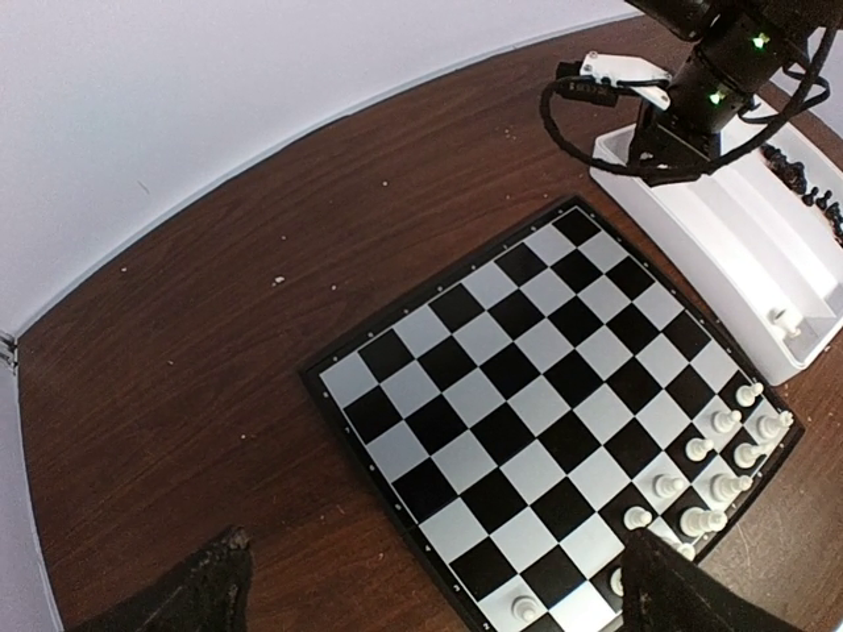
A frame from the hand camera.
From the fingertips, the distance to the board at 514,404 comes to 0.206 meters.
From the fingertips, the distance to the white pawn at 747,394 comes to 0.290 meters.
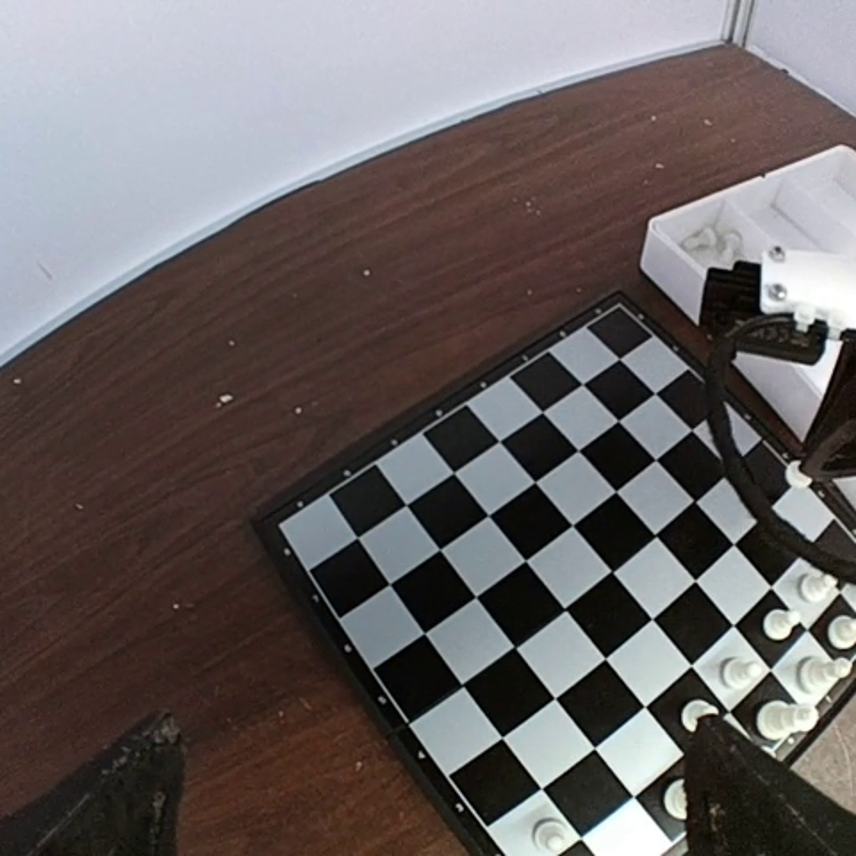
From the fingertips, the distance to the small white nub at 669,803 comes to 0.215 meters.
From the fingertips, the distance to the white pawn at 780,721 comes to 0.243 meters.
